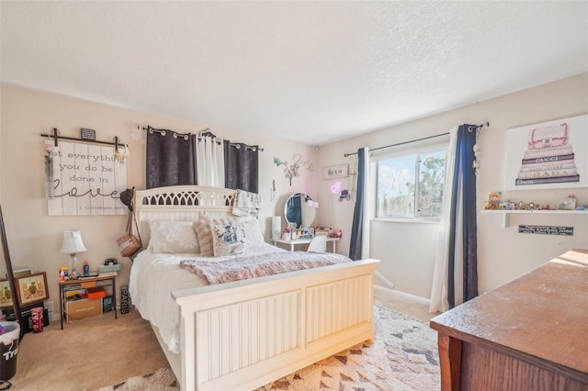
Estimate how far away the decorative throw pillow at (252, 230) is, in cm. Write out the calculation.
Edges: (249, 219), (256, 245)
Actual size ≈ 32.9 cm
Size in pixels = √((256 - 249)² + (245 - 219)²) = 27 px
Focal length ≈ 260 px
Distance from the camera = focal length · actual size / size in pixels = 260 · 32.9 / 27 = 316.8 cm
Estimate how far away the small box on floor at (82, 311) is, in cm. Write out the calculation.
Edges: (66, 312), (102, 306)
Actual size ≈ 37.4 cm
Size in pixels = √((102 - 66)² + (312 - 306)²) = 36 px
Distance from the camera = focal length · actual size / size in pixels = 260 · 37.4 / 36 = 270.1 cm
